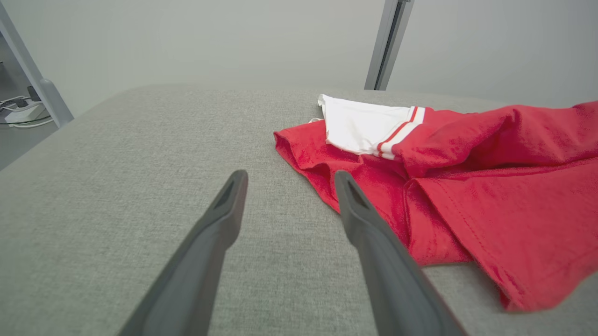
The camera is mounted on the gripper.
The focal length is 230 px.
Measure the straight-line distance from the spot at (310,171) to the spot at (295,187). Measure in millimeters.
19 mm
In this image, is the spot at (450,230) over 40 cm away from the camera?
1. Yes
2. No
2.
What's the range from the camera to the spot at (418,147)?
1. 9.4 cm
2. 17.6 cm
2.
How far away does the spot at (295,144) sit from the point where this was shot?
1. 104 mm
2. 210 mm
2.
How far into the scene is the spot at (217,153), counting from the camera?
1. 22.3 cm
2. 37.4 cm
1.
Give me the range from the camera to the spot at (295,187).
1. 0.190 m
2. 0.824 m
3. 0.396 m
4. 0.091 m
1.
